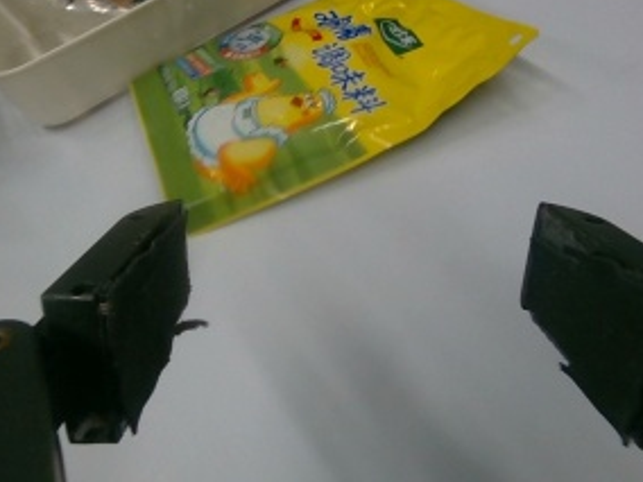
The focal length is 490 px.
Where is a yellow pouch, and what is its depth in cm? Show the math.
Location: (309, 91)
Opposite edges: (156, 158), (489, 15)
Size in the image = √((489 - 156)² + (158 - 15)²) = 362 px
Real size ≈ 19.5 cm
Depth = focal length · real size / size in the image = 490 · 19.5 / 362 = 26.4 cm
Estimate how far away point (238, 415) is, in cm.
18.6
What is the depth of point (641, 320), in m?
0.069
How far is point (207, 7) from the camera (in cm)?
31.0
